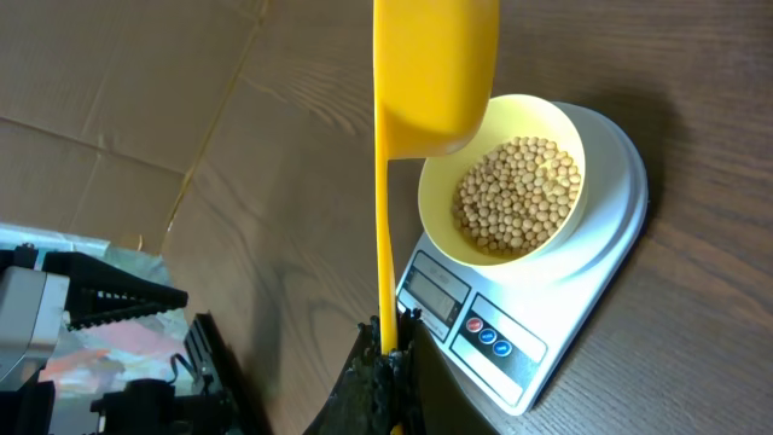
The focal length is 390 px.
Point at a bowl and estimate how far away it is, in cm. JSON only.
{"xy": [522, 115], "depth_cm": 27.3}
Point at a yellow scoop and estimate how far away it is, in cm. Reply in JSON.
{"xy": [423, 73], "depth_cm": 10.5}
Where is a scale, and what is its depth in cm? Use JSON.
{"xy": [503, 324], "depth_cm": 29.4}
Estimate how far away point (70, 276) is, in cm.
24.1
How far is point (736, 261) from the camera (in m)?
0.23
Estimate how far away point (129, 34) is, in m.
0.74
